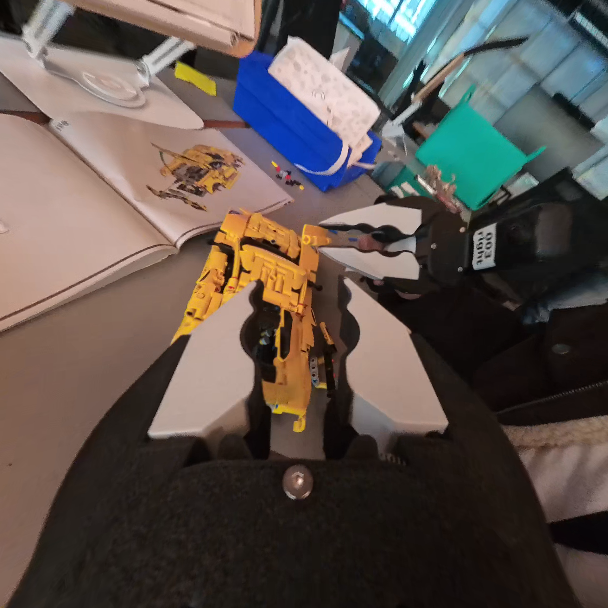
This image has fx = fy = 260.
Of the spot at column 466, row 21 and the spot at column 189, row 384, the one nearer the lens is the spot at column 189, row 384.
The camera is separated from the spot at column 448, row 358 by 408 millimetres.
The distance between the lens and the spot at column 383, row 281 is 239 millimetres.
The spot at column 7, row 383 is at a depth of 165 millimetres.
Measured in 3D, the distance from the spot at column 466, row 21 to the spot at column 189, row 384 is 7520 millimetres.
Comparing the spot at column 438, row 141 with the spot at column 509, row 108, the object at greater depth is the spot at column 509, row 108.
The straight-line distance between the spot at column 438, row 141 and the spot at column 509, row 108 is 5541 millimetres.
